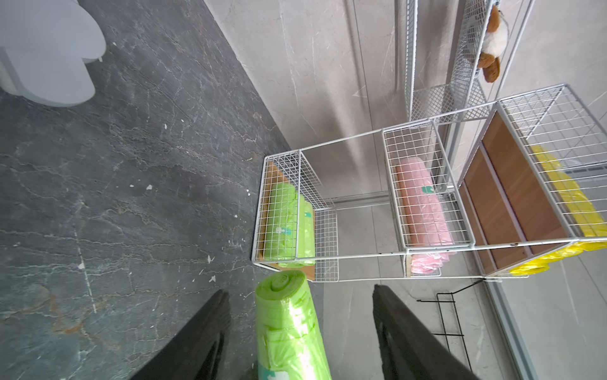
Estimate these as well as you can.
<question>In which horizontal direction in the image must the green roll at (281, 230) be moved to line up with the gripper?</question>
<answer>Right.</answer>
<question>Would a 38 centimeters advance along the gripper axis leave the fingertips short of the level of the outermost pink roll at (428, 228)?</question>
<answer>Nope.</answer>
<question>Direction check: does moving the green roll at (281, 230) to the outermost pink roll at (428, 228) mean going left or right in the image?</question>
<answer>Right.</answer>
